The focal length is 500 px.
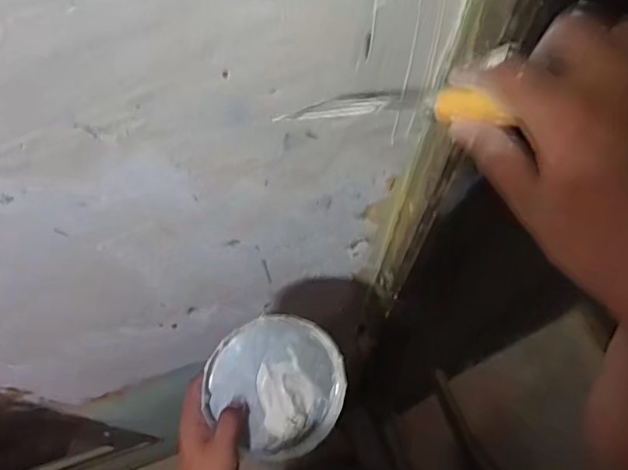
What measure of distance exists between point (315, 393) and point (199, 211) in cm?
24.2

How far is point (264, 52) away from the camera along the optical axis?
1.064 ft

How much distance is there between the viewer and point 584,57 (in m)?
0.207

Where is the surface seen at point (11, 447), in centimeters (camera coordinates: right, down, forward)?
(-92.6, 65.2, 150.9)

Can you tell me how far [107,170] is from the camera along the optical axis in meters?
0.367

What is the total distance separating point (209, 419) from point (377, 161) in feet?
1.022

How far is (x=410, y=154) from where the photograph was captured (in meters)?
0.496

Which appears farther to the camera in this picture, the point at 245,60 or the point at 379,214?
the point at 379,214

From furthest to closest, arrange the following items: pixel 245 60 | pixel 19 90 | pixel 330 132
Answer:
1. pixel 330 132
2. pixel 245 60
3. pixel 19 90

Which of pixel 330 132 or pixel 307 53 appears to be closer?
pixel 307 53

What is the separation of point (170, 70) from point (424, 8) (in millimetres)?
174

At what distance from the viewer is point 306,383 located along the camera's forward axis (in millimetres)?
544

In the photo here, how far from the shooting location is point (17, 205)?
367 mm

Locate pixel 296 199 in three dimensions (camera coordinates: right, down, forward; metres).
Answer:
(-0.018, -0.037, 0.507)

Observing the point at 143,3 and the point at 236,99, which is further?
the point at 236,99

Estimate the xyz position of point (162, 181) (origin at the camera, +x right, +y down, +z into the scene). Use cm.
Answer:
(-12.3, -4.4, 40.2)

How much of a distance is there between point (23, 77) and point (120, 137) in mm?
75

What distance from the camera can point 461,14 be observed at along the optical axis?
1.141 feet

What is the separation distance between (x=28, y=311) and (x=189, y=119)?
0.307 meters

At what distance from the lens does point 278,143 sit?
412 millimetres

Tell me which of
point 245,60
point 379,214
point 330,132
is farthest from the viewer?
point 379,214

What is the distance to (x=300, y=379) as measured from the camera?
0.543m

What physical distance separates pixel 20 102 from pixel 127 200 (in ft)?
0.402
